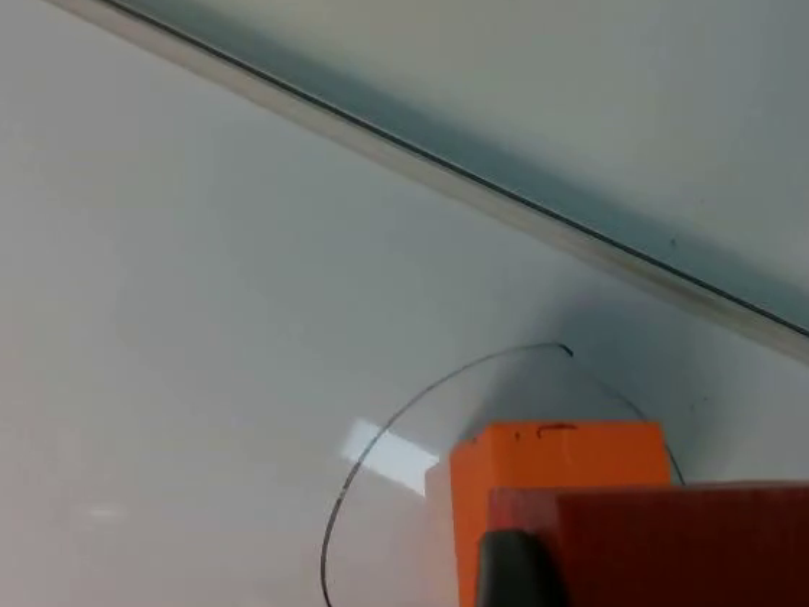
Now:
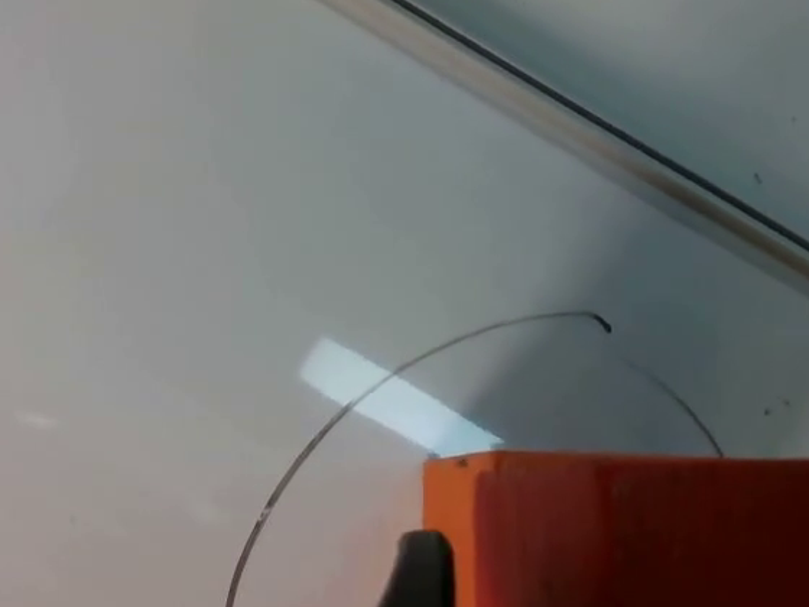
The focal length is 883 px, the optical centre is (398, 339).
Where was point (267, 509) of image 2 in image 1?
[336, 495]
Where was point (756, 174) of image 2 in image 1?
[670, 239]
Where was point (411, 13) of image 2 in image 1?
[411, 149]
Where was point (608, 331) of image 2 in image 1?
[571, 355]
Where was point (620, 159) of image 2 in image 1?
[568, 236]
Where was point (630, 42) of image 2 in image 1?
[569, 154]
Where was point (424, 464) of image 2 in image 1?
[444, 458]
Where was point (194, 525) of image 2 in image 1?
[286, 509]
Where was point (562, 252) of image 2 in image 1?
[532, 303]
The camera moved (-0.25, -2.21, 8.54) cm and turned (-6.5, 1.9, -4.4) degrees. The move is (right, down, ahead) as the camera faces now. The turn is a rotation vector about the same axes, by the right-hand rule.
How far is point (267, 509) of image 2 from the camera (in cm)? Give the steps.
Same point in image 1: (336, 495)
Lens distortion: small
Without the rotation = (336, 495) rotated by (6.5, -1.9, 4.4) degrees = (300, 387)
Disparity in y = 387 - 509 = -122 px
Pixels from centre = 387 - 339 = 48 px
Depth = (focal length * move down - pixels from centre * move ahead) / disparity = (883 * (-2.21) - 48 * 8.54) / (-122) = (-1951.43 - 409.92) / (-122) = -2361.35 / (-122) = 19.4 cm
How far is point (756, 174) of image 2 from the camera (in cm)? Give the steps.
Same point in image 1: (670, 239)
Lens distortion: small
Without the rotation = (670, 239) rotated by (6.5, -1.9, 4.4) degrees = (654, 158)
Disparity in x = 654 - 756 = -102 px
Pixels from centre = 654 - 398 = 256 px
Depth = (focal length * move right - pixels from centre * move ahead) / disparity = (883 * (-0.25) - 256 * 8.54) / (-102) = (-220.75 - 2186.24) / (-102) = -2406.99 / (-102) = 23.6 cm
